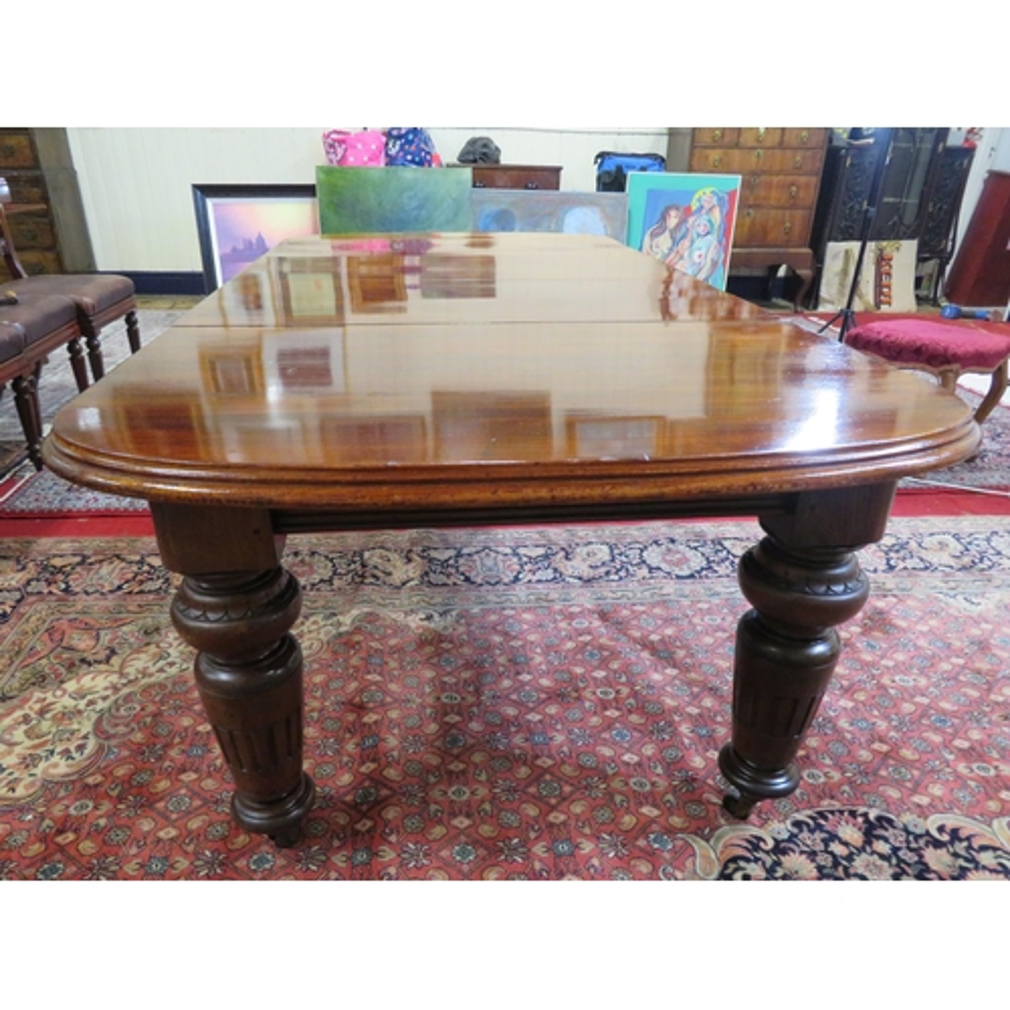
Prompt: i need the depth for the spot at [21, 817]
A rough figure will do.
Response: It's about 1.6 m away.

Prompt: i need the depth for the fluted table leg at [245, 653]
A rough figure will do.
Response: It's about 1.5 m away.

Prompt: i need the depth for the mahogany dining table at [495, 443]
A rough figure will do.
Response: It's about 1.4 m away.

